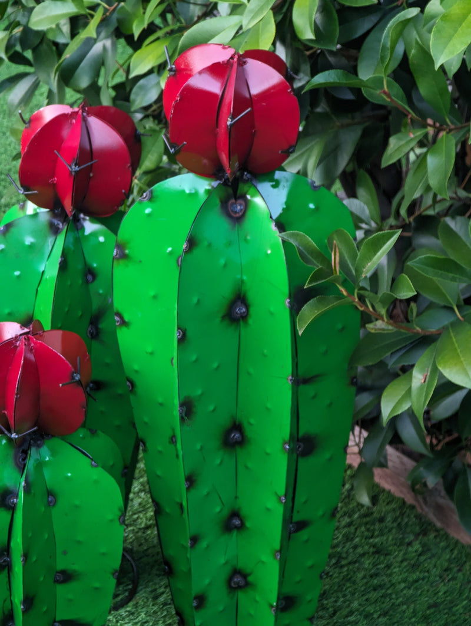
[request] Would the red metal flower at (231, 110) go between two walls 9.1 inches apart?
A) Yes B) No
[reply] A
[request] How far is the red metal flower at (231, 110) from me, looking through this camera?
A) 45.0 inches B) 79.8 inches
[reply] A
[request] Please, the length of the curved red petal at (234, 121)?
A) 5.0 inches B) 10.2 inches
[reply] A
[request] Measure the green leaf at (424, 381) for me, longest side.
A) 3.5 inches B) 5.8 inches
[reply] A
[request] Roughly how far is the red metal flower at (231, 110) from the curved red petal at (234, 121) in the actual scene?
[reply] 0.5 inches
